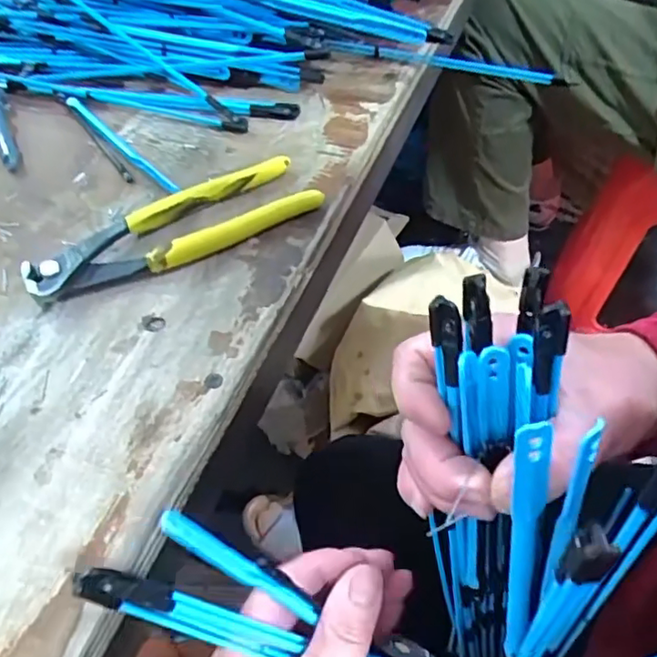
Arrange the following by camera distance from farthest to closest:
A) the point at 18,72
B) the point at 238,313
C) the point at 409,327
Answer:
the point at 409,327 > the point at 18,72 > the point at 238,313

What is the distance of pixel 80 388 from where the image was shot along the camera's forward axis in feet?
0.951

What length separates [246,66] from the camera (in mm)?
432

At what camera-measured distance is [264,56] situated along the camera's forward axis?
429mm

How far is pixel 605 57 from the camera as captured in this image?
67.3cm

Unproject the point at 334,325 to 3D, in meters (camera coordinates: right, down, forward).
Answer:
(0.009, -0.005, 0.869)

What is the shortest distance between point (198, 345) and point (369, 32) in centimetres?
27.0

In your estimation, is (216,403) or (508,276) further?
(508,276)

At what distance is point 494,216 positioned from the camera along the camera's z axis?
92.8 centimetres

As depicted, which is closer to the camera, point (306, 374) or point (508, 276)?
point (306, 374)

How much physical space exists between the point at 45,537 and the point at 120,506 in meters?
0.031

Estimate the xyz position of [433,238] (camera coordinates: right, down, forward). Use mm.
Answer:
(192, -164, 1099)

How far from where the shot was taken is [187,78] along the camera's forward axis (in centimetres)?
43.5

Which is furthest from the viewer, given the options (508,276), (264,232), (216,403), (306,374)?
(508,276)

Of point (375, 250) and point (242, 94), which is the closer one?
point (242, 94)

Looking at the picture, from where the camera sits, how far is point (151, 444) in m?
0.266

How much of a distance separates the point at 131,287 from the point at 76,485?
11.3 cm

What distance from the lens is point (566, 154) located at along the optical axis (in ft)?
3.997

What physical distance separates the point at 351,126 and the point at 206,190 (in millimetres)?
115

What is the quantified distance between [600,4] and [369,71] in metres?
0.414

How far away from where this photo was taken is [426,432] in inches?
8.79

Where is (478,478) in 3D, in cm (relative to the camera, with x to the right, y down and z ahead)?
(5.3, 5.3, 21.3)

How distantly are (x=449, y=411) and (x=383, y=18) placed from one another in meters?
0.323
